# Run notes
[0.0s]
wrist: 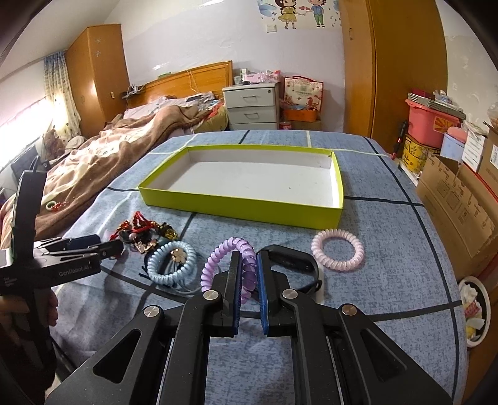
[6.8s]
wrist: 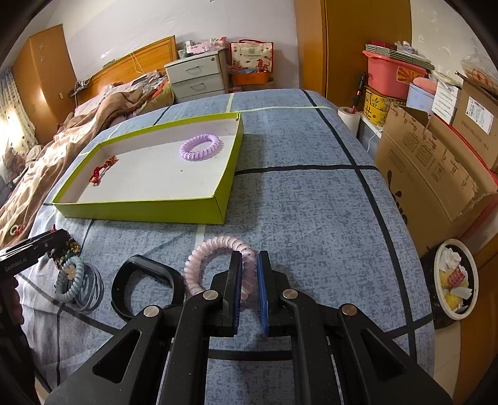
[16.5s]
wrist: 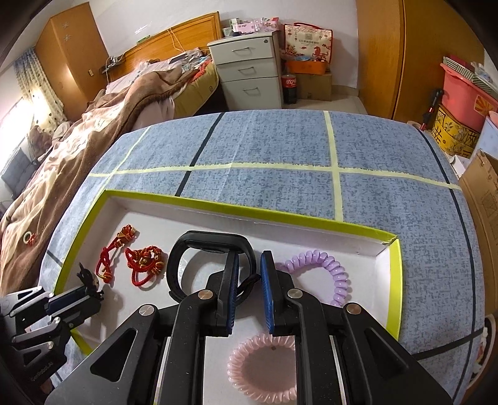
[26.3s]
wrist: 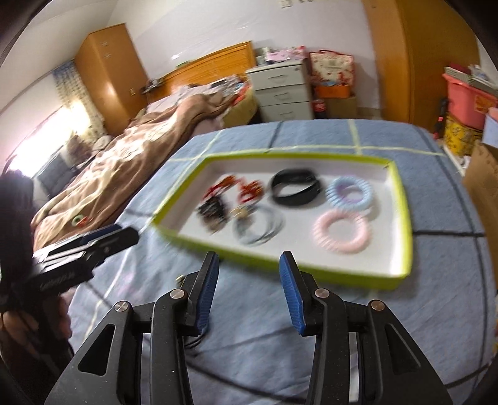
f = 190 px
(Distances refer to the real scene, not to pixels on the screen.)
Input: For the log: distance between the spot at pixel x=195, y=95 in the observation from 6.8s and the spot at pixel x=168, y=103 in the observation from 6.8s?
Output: 8.3 in
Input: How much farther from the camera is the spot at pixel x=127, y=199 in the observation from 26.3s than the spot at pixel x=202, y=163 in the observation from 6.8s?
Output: 13.2 in
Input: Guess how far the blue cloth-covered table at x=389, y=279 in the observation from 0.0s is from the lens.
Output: 5.4 in
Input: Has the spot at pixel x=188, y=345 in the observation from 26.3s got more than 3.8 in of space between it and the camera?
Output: yes
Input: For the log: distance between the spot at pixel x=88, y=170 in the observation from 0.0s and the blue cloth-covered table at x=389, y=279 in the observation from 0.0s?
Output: 36.5 in
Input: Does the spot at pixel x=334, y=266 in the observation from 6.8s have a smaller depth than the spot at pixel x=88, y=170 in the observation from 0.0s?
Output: yes
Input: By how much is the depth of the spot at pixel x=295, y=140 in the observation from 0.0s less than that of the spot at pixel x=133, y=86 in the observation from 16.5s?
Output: 10.2 in
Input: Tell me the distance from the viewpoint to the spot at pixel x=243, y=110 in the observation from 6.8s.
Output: 11.8 in
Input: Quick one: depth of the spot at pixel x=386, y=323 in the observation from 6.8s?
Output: 3.4 in
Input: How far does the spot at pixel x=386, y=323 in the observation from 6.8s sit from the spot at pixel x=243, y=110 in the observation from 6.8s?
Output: 13.5 in
